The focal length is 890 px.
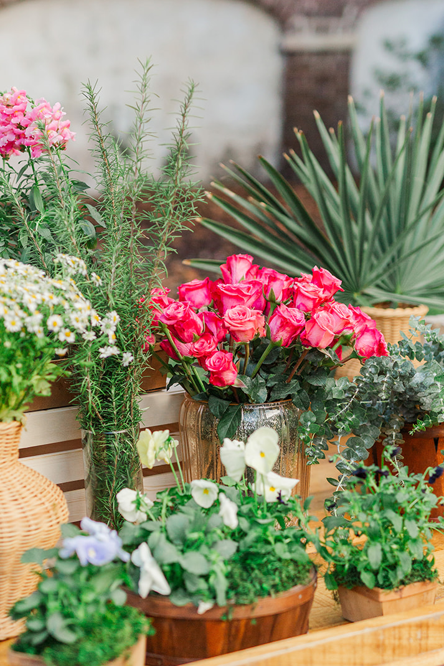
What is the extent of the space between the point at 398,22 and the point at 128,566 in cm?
664

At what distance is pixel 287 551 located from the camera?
1.18m

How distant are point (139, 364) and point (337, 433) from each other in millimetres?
355

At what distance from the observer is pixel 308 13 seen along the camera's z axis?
648 centimetres

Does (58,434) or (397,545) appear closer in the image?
(397,545)

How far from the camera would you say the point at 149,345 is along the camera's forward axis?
4.85ft

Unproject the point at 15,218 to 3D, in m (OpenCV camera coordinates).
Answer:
(-0.36, -0.20, 1.54)

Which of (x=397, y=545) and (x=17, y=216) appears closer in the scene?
(x=397, y=545)

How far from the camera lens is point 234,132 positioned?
20.8ft

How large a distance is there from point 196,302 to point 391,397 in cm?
36

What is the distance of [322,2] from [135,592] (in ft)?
20.1

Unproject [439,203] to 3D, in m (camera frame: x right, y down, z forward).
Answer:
(0.54, -0.32, 2.21)

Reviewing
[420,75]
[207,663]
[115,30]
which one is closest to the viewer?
[207,663]

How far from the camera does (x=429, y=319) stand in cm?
216

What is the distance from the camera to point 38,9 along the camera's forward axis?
556cm

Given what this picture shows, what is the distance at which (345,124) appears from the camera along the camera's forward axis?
269 inches

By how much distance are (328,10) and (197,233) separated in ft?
6.78

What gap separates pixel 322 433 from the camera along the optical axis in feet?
4.83

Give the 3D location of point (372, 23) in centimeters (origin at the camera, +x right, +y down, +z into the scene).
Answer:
(116, -239, 686)

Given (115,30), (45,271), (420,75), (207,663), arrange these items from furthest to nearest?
(420,75)
(115,30)
(45,271)
(207,663)

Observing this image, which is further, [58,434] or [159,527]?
[58,434]

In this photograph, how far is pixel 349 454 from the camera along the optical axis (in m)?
1.47

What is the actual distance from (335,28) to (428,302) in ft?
16.8
